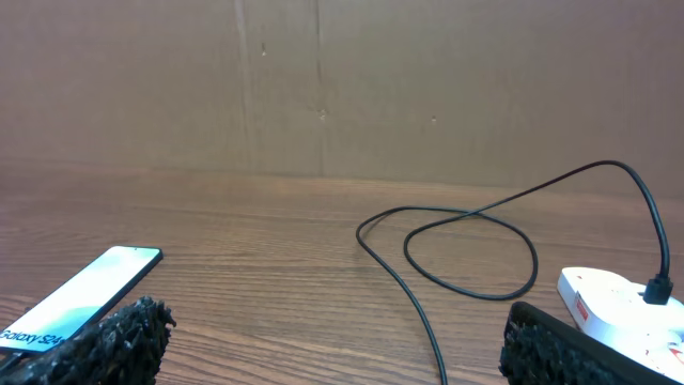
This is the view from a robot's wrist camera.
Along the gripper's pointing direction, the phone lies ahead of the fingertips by 8.2 in.
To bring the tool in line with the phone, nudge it left.
